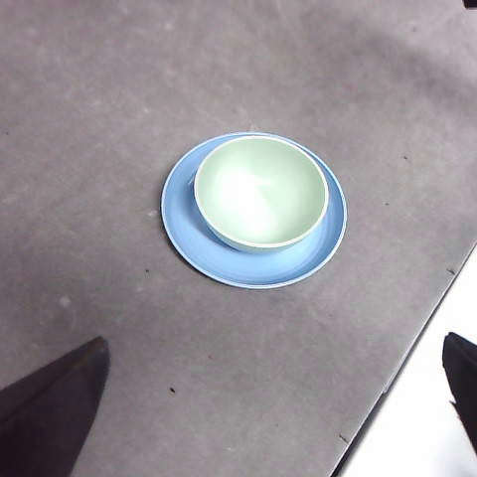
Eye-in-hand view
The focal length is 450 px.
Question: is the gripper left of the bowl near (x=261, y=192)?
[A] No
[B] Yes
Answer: [A]

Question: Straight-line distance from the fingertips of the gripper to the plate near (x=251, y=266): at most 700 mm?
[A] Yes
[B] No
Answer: [A]

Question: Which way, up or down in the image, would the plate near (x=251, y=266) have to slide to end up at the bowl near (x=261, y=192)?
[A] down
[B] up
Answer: [B]

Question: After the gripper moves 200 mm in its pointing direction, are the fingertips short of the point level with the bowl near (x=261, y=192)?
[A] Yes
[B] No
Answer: [A]

